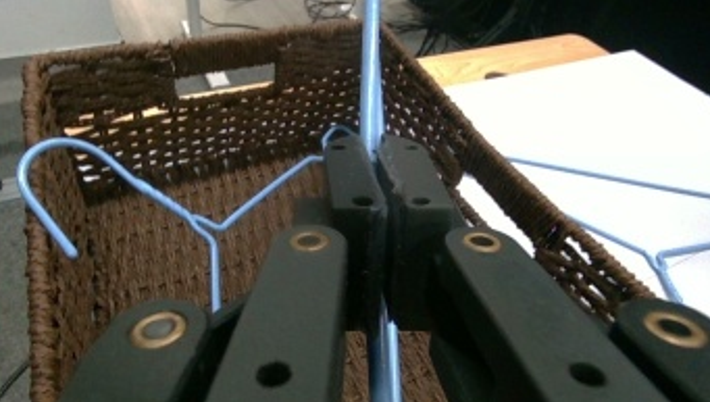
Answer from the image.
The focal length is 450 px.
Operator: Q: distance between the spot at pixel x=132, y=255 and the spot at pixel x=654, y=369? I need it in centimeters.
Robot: The distance is about 33 centimeters.
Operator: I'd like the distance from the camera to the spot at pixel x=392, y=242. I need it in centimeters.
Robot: The depth is 9 centimeters.
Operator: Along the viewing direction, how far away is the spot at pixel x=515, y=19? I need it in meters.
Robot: Maybe 1.59 meters.
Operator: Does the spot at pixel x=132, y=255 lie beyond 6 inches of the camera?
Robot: Yes
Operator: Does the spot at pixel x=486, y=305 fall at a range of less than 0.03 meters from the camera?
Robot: No
